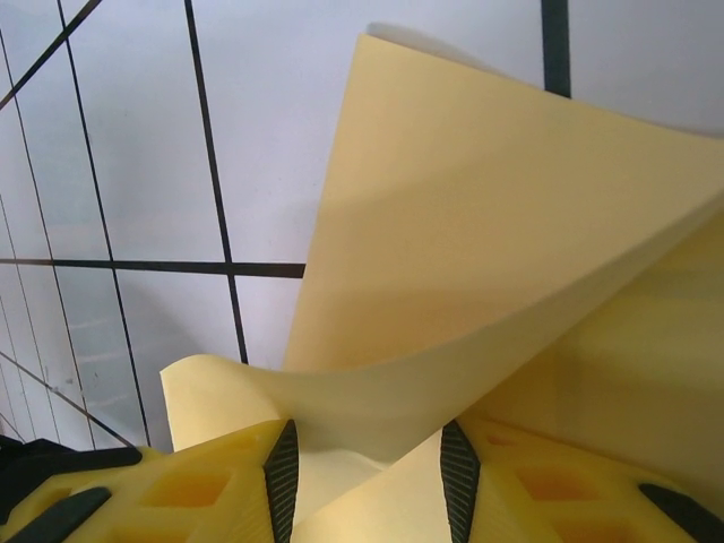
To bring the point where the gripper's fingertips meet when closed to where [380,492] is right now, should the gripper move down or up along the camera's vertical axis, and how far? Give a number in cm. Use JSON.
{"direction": "down", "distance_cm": 1.9}

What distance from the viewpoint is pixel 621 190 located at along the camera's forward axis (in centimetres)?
6.4

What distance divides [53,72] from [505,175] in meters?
0.229

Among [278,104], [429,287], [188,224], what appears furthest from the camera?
[188,224]

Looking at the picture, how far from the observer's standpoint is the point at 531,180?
0.235 feet

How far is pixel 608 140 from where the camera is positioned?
0.064 metres

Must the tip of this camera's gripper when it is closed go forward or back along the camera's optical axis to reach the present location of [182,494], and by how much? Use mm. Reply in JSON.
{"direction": "back", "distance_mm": 24}

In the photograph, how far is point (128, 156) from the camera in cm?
17.1

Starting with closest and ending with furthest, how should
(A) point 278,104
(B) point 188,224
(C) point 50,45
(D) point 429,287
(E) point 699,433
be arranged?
(E) point 699,433 → (D) point 429,287 → (A) point 278,104 → (B) point 188,224 → (C) point 50,45

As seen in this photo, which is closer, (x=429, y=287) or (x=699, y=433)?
(x=699, y=433)

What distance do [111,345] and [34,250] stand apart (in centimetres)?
12.4

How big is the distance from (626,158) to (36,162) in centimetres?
29.8

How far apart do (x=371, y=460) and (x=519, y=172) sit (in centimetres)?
7.2

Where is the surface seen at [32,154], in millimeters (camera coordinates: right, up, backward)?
(-190, 70, -256)

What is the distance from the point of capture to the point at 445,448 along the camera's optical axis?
0.092 meters

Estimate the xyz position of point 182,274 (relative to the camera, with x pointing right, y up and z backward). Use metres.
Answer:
(-0.065, 0.001, -0.161)

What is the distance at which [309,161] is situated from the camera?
106 millimetres

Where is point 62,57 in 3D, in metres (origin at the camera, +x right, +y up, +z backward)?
(-0.133, 0.097, -0.197)

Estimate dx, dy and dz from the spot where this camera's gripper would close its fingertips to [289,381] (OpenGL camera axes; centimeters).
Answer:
(-1.9, 1.0, -1.1)

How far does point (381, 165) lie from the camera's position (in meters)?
0.091

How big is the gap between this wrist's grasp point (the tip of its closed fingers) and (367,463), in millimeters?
16

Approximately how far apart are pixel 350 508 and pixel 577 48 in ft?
0.379

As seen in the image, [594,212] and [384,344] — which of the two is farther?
[384,344]

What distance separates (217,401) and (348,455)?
40mm

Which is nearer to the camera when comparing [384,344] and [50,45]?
[384,344]

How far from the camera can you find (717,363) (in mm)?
61

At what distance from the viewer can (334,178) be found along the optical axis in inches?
3.99
